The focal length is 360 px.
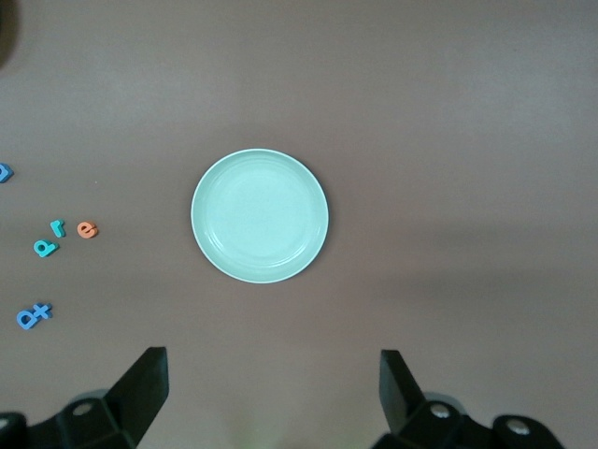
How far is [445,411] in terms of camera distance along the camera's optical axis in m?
0.10

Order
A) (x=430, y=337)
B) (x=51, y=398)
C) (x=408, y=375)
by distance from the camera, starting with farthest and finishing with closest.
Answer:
(x=51, y=398), (x=430, y=337), (x=408, y=375)

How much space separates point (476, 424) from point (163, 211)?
1.717 ft

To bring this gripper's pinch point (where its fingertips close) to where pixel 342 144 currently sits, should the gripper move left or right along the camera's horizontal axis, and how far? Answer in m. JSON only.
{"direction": "right", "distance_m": 0.070}

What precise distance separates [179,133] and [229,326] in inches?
12.33

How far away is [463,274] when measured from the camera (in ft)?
1.82

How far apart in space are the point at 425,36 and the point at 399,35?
1.39 inches

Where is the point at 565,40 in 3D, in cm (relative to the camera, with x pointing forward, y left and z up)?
(47.8, -35.3, 24.7)

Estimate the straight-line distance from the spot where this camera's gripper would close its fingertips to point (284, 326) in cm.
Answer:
43.6

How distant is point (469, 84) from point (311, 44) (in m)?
0.22

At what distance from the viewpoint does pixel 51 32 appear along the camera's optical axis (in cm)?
50.0

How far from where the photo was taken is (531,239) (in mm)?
540

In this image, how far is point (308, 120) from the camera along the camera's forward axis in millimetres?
513

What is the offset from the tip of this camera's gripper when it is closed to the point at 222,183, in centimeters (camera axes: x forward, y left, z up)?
(36.5, 10.4, 12.1)

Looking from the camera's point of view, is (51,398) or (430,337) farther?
(51,398)

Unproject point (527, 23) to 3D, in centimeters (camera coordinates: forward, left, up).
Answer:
(47.6, -30.0, 26.8)

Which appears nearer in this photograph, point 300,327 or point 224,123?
point 224,123

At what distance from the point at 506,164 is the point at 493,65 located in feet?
0.45

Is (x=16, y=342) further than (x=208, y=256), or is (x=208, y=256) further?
(x=16, y=342)

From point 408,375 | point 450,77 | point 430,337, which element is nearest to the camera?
point 408,375

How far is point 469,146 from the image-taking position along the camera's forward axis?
51.3 cm

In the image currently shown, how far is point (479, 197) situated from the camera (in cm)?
52.9

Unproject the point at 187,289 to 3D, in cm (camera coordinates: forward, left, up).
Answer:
(58.0, 18.3, -10.2)

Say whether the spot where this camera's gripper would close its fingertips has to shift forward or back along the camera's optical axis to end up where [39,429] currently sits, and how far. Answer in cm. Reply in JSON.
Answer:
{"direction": "back", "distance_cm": 6.0}

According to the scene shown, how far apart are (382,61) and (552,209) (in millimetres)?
330

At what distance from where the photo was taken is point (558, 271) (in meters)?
0.55

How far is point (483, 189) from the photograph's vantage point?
1.726 ft
